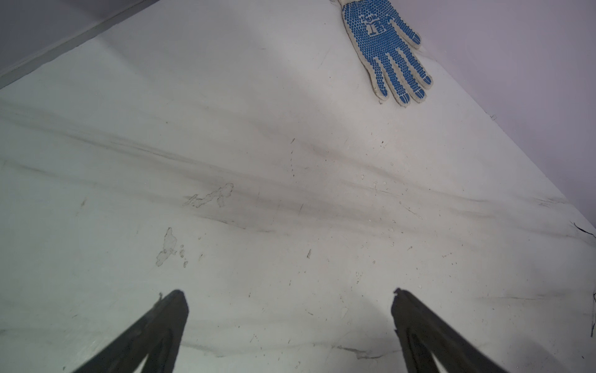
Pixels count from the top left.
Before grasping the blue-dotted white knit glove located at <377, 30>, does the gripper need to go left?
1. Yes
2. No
2
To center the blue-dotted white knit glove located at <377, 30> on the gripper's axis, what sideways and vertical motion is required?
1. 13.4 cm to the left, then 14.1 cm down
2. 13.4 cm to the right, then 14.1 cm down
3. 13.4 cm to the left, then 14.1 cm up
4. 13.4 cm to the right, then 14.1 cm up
4
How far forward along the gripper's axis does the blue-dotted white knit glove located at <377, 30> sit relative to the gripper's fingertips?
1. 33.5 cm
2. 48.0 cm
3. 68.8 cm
1
